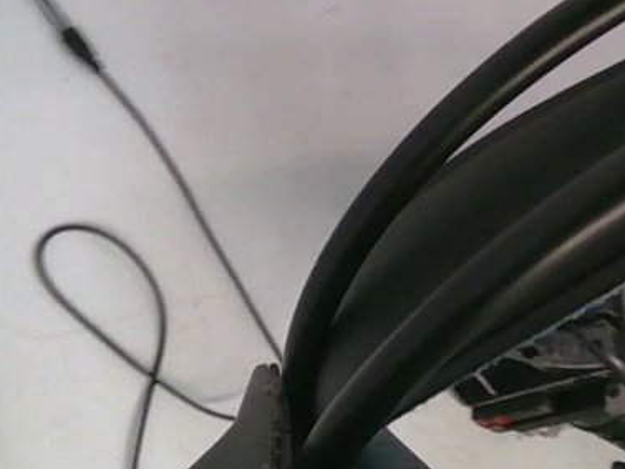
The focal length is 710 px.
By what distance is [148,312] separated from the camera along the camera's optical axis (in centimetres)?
50.0

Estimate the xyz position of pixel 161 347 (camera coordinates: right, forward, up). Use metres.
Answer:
(-0.106, 0.498, -0.080)

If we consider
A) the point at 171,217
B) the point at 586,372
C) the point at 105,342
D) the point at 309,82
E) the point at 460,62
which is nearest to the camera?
the point at 586,372

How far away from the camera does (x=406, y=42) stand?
0.624 m

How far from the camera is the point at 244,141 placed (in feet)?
1.813

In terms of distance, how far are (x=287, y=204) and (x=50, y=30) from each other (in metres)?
0.209

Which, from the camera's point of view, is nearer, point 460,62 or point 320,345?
point 320,345

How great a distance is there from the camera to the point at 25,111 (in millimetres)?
502

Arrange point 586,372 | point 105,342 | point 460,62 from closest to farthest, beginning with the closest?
point 586,372 → point 105,342 → point 460,62

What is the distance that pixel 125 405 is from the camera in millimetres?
481

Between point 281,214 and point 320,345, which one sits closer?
point 320,345

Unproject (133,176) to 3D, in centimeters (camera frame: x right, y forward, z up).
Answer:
(-12.8, 51.7, 4.1)

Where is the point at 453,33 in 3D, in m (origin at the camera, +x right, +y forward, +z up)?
(0.125, 0.642, 0.176)

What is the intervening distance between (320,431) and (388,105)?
53.6cm

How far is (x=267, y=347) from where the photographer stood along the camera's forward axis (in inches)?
20.62

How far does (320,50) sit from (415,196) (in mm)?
509

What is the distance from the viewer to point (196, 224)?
52.6 cm

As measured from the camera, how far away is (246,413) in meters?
0.110

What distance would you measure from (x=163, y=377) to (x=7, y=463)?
112 mm

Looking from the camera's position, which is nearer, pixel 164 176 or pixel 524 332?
pixel 524 332

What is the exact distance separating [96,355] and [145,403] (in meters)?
0.046

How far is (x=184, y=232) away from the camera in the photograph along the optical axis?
20.54 inches

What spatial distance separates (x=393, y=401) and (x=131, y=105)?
0.479 metres
